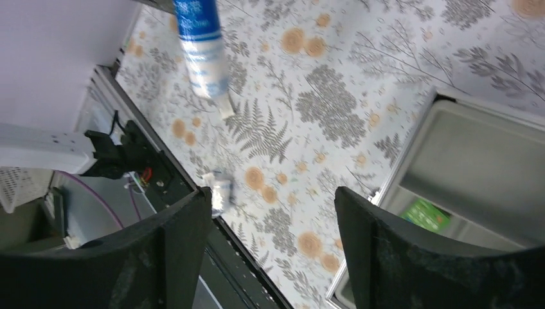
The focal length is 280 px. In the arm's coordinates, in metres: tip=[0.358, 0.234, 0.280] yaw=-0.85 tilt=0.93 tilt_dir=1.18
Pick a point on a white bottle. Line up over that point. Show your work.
White bottle: at (199, 27)
Where the gripper would land: (379, 158)
Error right in the picture: about -0.057 m
Error up in the picture: about 0.100 m
Picture right, in the arm's axes = (cos(yaw), sin(yaw)) = (cos(-0.85), sin(-0.85)) = (0.660, -0.751)
Picture up, in the arm's axes = (-sin(yaw), cos(yaw)) = (0.751, 0.660)
Move = error right * picture right + error up * picture up = -0.057 * (0.660, -0.751) + 0.100 * (0.751, 0.660) = (0.037, 0.109) m
Target = tip + move = (0.358, 0.234) + (0.037, 0.109) = (0.395, 0.343) m
Distance to move = sqrt(0.037^2 + 0.109^2) = 0.115 m
Lined up already (within 0.02 m)? 0.115 >= 0.02, so no
